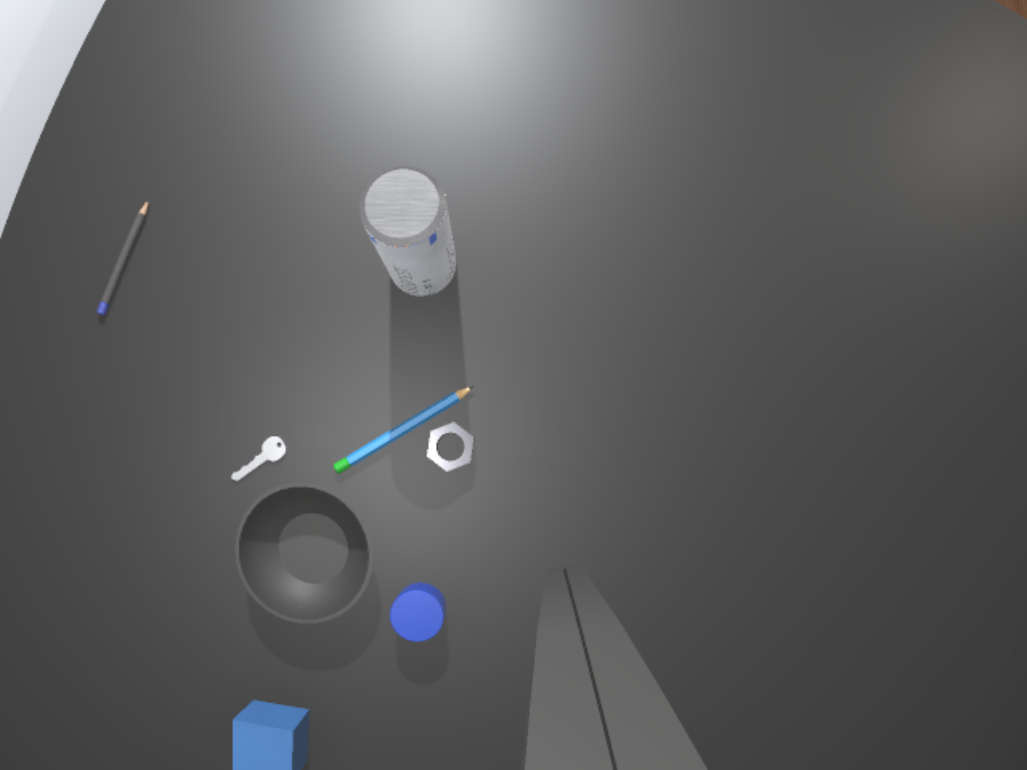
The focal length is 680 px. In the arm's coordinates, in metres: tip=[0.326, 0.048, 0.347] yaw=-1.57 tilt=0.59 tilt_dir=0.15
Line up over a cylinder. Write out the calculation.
Cylinder: at (418, 611)
Where the gripper would land: (507, 492)
Error right in the picture: about -0.066 m
Error up in the picture: about -0.084 m
Picture right, in the arm's axes = (cos(yaw), sin(yaw)) = (cos(-1.57), sin(-1.57)) = (0.001, -1.000)
Picture up, in the arm's axes = (-sin(yaw), cos(yaw)) = (1.000, 0.001)
Move = error right * picture right + error up * picture up = -0.066 * (0.001, -1.000) + (-0.084) * (1.000, 0.001) = (-0.084, 0.066) m
Goal = tip + move = (0.326, 0.048) + (-0.084, 0.066) = (0.242, 0.114) m
Length of the move = sqrt((-0.084)^2 + 0.066^2) = 0.107 m
Lined up already (within 0.02 m)? 0.107 >= 0.02, so no
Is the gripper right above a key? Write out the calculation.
Key: at (267, 454)
Where the gripper would land: (507, 492)
Error right in the picture: about -0.186 m
Error up in the picture: about 0.031 m
Picture right, in the arm's axes = (cos(yaw), sin(yaw)) = (cos(-1.57), sin(-1.57)) = (0.001, -1.000)
Picture up, in the arm's axes = (-sin(yaw), cos(yaw)) = (1.000, 0.001)
Move = error right * picture right + error up * picture up = -0.186 * (0.001, -1.000) + 0.031 * (1.000, 0.001) = (0.031, 0.186) m
Goal = tip + move = (0.326, 0.048) + (0.031, 0.186) = (0.357, 0.234) m
Length of the move = sqrt(0.031^2 + 0.186^2) = 0.189 m
Lined up (within 0.02 m)? 0.189 >= 0.02, so no
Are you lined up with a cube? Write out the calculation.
Cube: at (270, 737)
Where the gripper would land: (507, 492)
Error right in the picture: about -0.177 m
Error up in the picture: about -0.185 m
Picture right, in the arm's axes = (cos(yaw), sin(yaw)) = (cos(-1.57), sin(-1.57)) = (0.001, -1.000)
Picture up, in the arm's axes = (-sin(yaw), cos(yaw)) = (1.000, 0.001)
Move = error right * picture right + error up * picture up = -0.177 * (0.001, -1.000) + (-0.185) * (1.000, 0.001) = (-0.185, 0.177) m
Goal = tip + move = (0.326, 0.048) + (-0.185, 0.177) = (0.141, 0.225) m
Length of the move = sqrt((-0.185)^2 + 0.177^2) = 0.256 m
Lined up (within 0.02 m)? 0.256 >= 0.02, so no
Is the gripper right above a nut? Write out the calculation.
Nut: at (440, 435)
Where the gripper would land: (507, 492)
Error right in the picture: about -0.048 m
Error up in the picture: about 0.044 m
Picture right, in the arm's axes = (cos(yaw), sin(yaw)) = (cos(-1.57), sin(-1.57)) = (0.001, -1.000)
Picture up, in the arm's axes = (-sin(yaw), cos(yaw)) = (1.000, 0.001)
Move = error right * picture right + error up * picture up = -0.048 * (0.001, -1.000) + 0.044 * (1.000, 0.001) = (0.044, 0.048) m
Goal = tip + move = (0.326, 0.048) + (0.044, 0.048) = (0.370, 0.096) m
Length of the move = sqrt(0.044^2 + 0.048^2) = 0.065 m
Lined up (within 0.02 m)? 0.065 >= 0.02, so no
